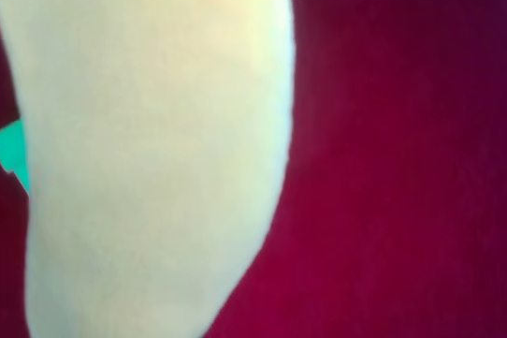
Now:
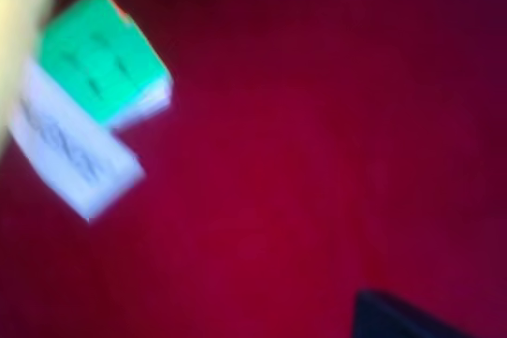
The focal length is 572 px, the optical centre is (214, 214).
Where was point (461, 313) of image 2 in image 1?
out of view
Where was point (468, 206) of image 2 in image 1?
out of view
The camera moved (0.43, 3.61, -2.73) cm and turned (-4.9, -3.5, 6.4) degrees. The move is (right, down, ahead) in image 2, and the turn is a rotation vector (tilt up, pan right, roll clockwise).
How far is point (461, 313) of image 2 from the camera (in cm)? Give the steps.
In image 1: out of view, so can't triangulate
Estimated depth: about 37.3 cm
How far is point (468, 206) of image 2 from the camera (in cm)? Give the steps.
In image 1: out of view, so can't triangulate
Estimated depth: about 36.9 cm
